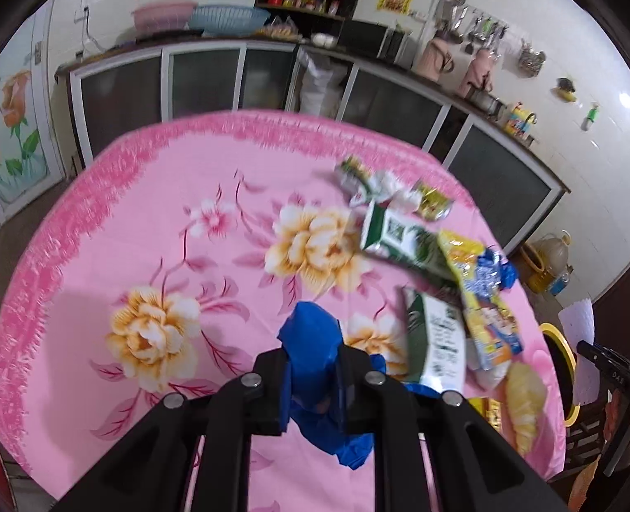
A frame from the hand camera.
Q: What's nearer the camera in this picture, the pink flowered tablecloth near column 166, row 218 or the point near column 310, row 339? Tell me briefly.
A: Closer: the point near column 310, row 339
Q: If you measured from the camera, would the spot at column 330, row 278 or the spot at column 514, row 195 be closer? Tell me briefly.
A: the spot at column 330, row 278
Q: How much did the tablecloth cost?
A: Can't tell from the photo.
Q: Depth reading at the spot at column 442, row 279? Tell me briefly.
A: 30.3 centimeters.
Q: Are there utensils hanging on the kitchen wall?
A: Yes, several utensils hang on the wall above the counter.
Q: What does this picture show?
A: A black gripper holds a crumpled blue item over a table with a pink floral cloth and several wrappers and packets, with kitchen cabinets behind.
